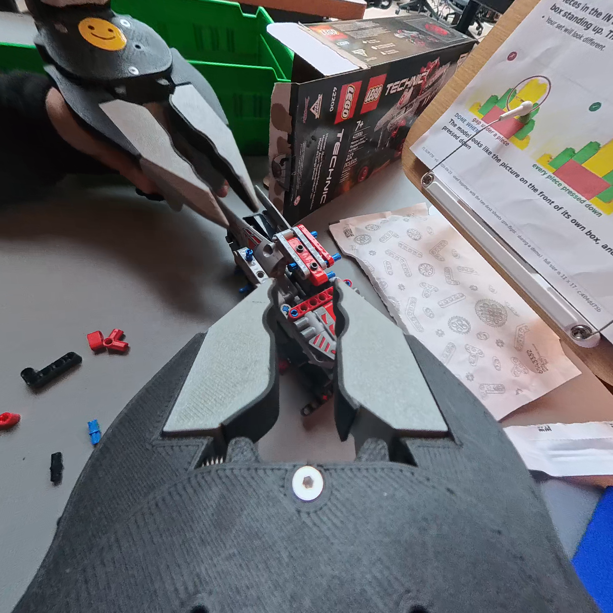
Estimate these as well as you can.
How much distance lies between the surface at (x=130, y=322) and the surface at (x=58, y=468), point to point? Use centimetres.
about 10.6 centimetres

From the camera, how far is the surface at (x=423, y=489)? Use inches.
about 1.9 inches

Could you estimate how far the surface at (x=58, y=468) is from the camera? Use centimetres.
about 16.1 centimetres

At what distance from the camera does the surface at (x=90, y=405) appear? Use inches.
about 7.3 inches

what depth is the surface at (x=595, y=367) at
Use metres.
about 0.209 metres

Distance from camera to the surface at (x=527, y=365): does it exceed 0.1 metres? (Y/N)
Y

